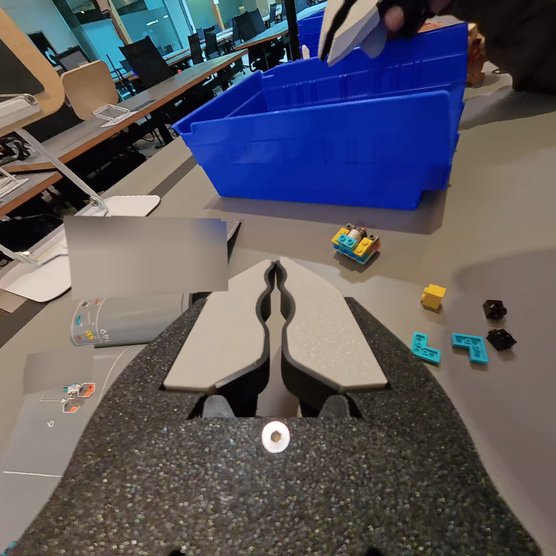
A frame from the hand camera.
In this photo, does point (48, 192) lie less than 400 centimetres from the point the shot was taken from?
yes

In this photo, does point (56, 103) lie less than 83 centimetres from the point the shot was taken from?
yes

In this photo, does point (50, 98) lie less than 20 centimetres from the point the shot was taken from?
no

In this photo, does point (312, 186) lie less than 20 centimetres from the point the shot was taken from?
no

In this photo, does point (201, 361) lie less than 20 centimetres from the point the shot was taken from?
yes

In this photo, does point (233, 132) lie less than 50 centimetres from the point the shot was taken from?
yes

